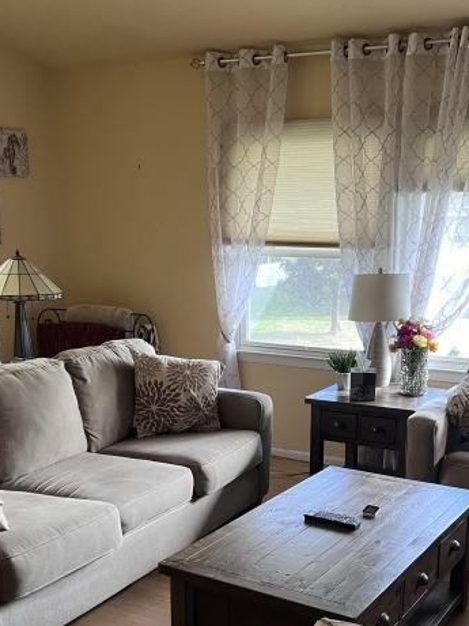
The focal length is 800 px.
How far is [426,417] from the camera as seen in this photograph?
3.69m

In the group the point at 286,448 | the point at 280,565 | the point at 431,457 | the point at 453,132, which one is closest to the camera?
the point at 280,565

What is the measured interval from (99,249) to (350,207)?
2009 millimetres

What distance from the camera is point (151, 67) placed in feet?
18.0

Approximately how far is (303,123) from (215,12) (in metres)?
0.79

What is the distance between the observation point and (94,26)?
16.8 ft

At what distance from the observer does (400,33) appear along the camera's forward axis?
4.54 m

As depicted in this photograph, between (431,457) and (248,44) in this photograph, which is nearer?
(431,457)

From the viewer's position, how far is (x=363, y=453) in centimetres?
453

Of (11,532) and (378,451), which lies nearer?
(11,532)

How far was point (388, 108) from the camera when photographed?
4.53 m

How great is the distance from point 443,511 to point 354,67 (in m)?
2.72

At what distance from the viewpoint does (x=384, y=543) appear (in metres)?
2.58

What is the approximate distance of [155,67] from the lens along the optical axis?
215 inches

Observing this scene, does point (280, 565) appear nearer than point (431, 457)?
Yes

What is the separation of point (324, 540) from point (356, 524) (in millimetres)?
169

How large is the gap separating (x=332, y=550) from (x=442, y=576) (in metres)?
0.56

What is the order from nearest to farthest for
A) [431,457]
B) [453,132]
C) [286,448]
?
[431,457] < [453,132] < [286,448]

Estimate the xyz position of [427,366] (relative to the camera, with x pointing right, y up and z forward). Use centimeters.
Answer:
(107, -30, 442)

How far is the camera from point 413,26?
4.46 meters

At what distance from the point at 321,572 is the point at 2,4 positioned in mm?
4090

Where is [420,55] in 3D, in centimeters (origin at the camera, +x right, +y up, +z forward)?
(100, 137, 444)

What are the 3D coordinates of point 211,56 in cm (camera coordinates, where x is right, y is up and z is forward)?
(-14, 156, 509)
